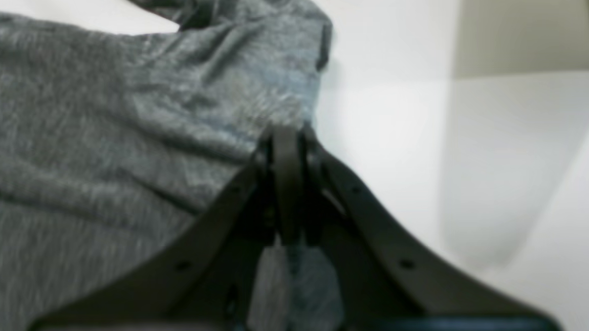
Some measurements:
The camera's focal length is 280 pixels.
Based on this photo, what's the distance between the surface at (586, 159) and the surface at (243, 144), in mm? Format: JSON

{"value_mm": 277}

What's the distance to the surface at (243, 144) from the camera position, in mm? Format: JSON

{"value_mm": 165}

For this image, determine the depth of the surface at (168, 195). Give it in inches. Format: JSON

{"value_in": 6.3}

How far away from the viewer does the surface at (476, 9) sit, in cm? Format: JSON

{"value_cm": 24.3}

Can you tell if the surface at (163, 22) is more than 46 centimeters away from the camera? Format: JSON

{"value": false}

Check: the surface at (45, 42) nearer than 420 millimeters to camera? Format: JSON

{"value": true}

